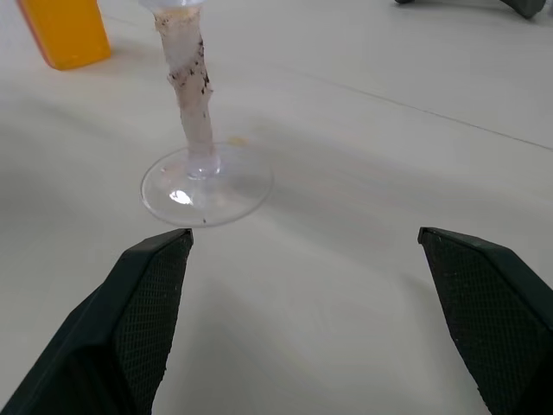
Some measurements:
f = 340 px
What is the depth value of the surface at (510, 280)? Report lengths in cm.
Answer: Roughly 6.6 centimeters from the viewpoint.
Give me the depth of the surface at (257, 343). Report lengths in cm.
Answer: The surface at (257, 343) sits about 11.4 centimeters away.
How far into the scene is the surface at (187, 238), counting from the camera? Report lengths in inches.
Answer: 3.9 inches or so.
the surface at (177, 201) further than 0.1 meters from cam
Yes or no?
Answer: Yes
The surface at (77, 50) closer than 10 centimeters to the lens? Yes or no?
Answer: No
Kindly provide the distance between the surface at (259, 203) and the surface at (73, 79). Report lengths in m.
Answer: That's roughly 0.234 meters.
